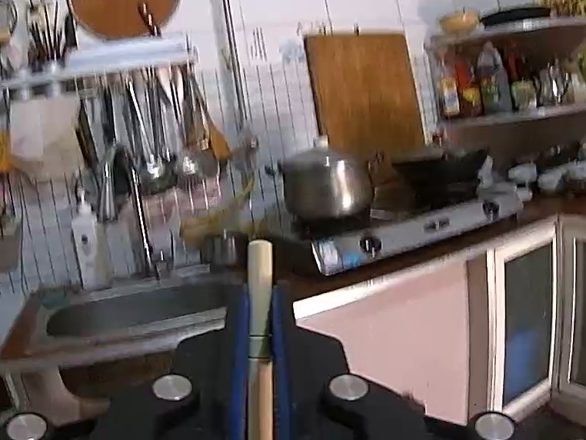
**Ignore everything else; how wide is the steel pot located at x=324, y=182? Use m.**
Best guess: 0.23 metres.

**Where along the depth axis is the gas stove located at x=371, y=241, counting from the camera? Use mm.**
Around 1104 millimetres.

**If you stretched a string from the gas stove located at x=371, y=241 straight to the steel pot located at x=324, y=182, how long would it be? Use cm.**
20 centimetres

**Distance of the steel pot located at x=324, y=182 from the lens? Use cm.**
Around 120 centimetres.

